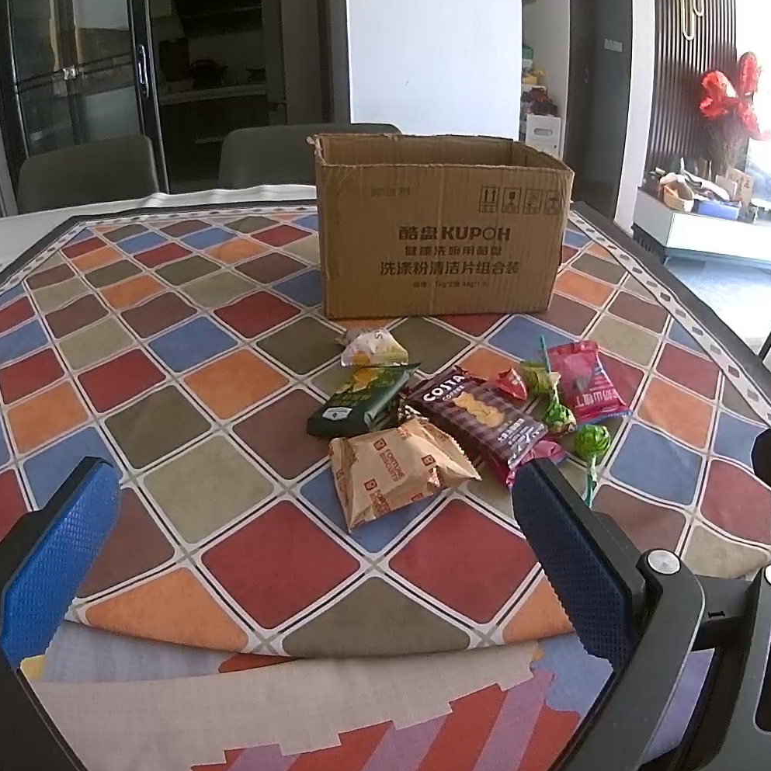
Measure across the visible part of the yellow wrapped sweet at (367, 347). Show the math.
True size ≈ 4.6 cm
Endpoints: (344, 348), (403, 347)
Size in pixels = √((403 - 344)² + (348 - 347)²) = 59 px
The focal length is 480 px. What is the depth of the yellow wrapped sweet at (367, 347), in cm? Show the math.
Distance = focal length · true size / size in pixels = 480 · 4.6 / 59 = 37.4 cm
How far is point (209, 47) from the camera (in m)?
3.194
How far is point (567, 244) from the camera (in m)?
0.597
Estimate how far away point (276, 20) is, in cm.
152.6
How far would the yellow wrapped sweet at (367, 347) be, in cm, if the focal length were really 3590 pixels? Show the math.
Distance = focal length · true size / size in pixels = 3590 · 4.6 / 59 = 279.9 cm
